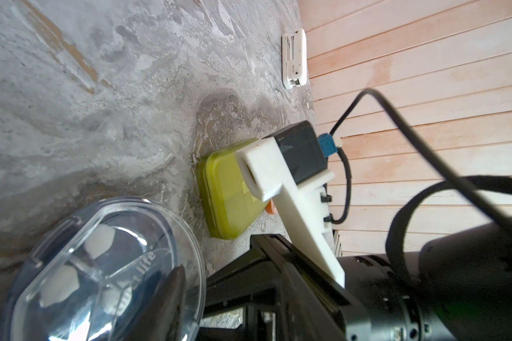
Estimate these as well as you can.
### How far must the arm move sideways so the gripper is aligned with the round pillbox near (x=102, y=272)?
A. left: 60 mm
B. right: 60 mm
A.

